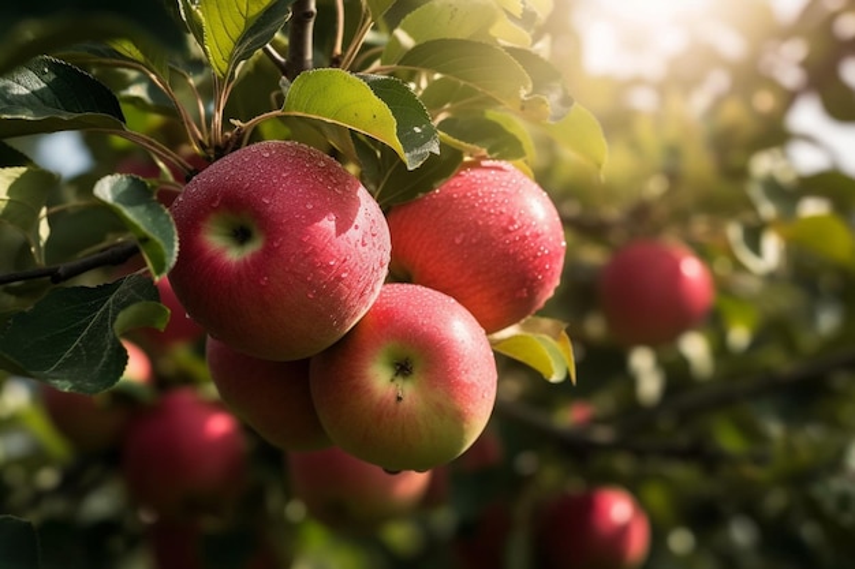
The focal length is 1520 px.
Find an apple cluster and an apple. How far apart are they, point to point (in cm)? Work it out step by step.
Apple cluster: pixel (361, 299), depth ~ 55.0 cm
Apple: pixel (279, 250), depth ~ 53.0 cm
Offset across the image ~ 3.3 cm
Depth offset = 55.0 - 53.0 = 2.0 cm
Total distance = sqrt(offset across the image**2 + depth offset**2) = sqrt(3.3**2 + 2.0**2) = 3.9 cm
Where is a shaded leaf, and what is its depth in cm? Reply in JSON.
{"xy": [363, 109], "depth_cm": 53.2}
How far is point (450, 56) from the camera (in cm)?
59.1
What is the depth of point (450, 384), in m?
0.559
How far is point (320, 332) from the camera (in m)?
0.542
